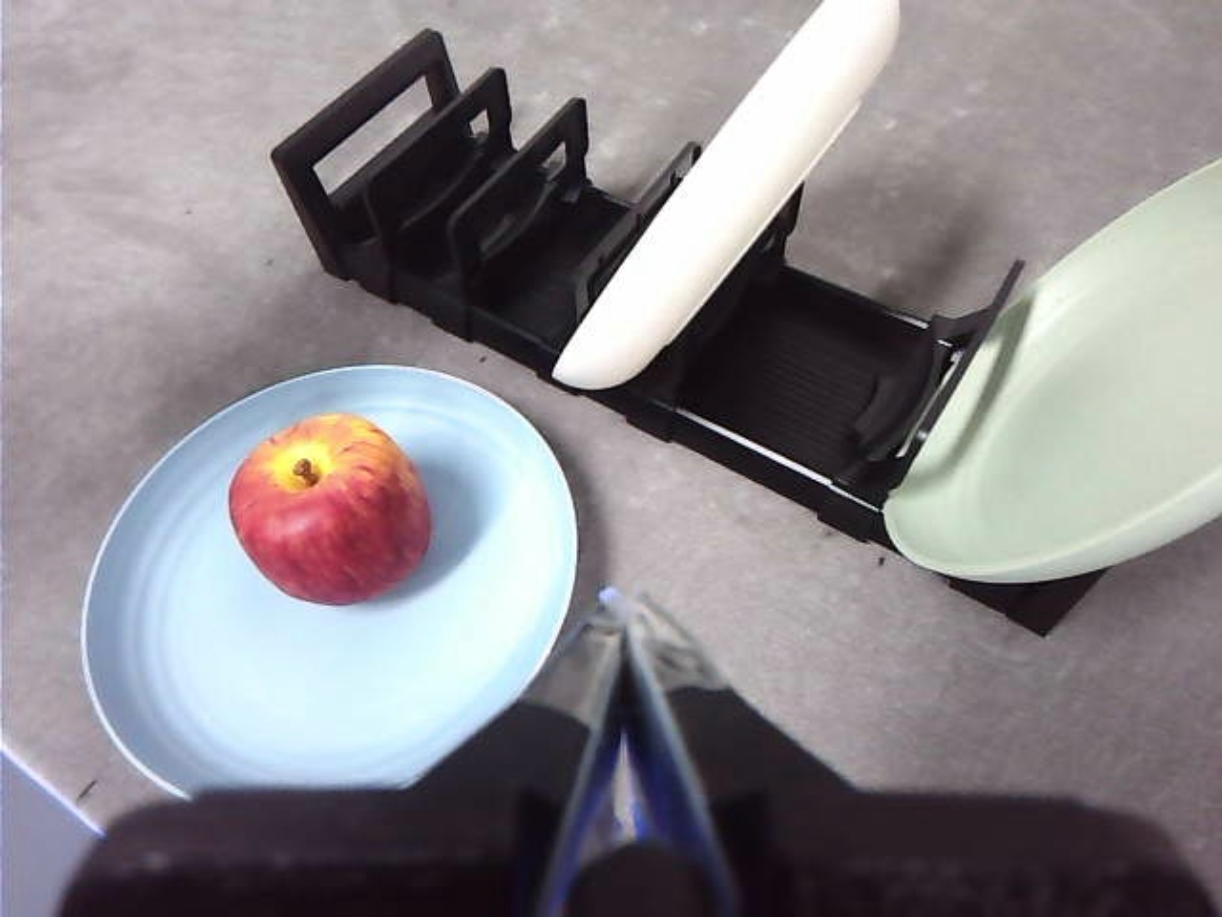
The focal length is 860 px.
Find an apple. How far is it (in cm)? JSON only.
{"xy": [329, 501], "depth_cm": 31.0}
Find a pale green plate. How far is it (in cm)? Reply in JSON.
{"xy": [1072, 457], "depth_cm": 31.2}
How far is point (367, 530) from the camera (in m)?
0.32
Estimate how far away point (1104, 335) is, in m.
0.35
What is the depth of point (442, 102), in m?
0.48
